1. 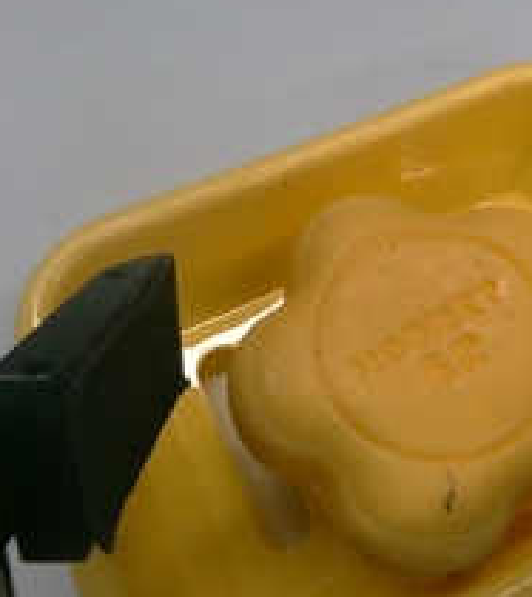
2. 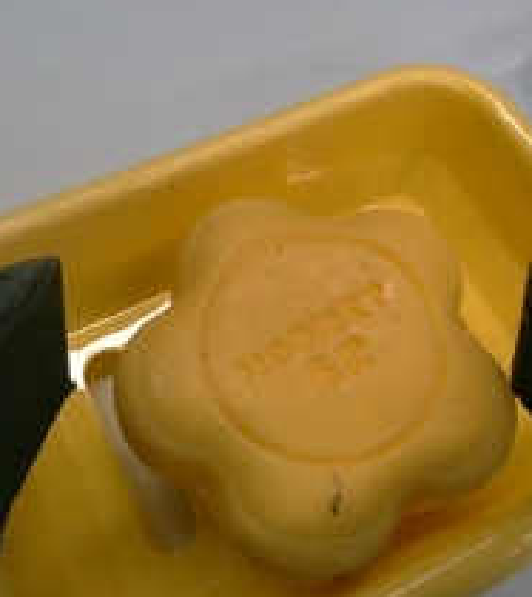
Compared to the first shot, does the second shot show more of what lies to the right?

yes

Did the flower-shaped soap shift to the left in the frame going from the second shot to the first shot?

no

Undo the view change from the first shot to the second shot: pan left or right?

left

